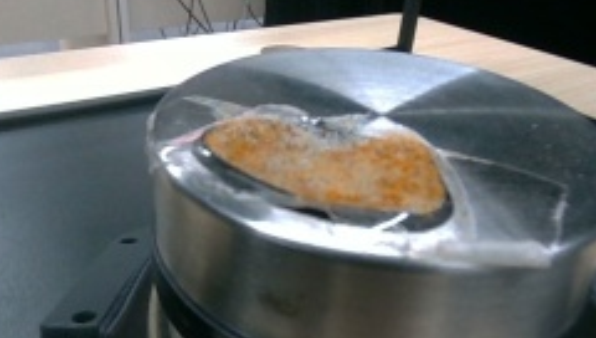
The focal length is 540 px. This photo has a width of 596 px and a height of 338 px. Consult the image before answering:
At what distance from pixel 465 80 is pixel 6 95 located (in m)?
0.365

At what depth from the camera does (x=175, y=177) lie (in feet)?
0.204

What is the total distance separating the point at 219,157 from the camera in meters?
0.066

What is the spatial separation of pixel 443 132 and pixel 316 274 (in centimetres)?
3.3

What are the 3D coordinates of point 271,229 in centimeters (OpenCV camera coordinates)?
(-0.3, 0.6, 5.5)

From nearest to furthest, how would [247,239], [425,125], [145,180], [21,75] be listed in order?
[247,239] → [425,125] → [145,180] → [21,75]

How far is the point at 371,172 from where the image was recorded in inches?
2.58

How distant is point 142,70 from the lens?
43.9 cm

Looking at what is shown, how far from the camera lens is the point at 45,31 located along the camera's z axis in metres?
1.496

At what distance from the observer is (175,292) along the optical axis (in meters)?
0.067

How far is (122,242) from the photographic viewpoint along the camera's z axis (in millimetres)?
91

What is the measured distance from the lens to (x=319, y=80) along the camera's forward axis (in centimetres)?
8.7

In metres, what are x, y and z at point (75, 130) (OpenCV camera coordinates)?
(-0.130, -0.022, 0.314)

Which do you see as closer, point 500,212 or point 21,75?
point 500,212

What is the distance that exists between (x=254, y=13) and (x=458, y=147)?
5.968 feet

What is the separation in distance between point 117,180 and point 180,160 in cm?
21.7

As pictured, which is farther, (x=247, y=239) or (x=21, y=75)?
(x=21, y=75)

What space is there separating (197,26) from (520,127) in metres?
1.754

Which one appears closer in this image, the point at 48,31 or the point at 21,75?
the point at 21,75

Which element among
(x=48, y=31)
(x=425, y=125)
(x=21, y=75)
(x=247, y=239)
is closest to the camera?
(x=247, y=239)

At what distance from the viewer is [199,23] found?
1739 mm

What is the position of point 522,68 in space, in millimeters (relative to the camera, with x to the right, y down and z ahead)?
(217, -96, 534)
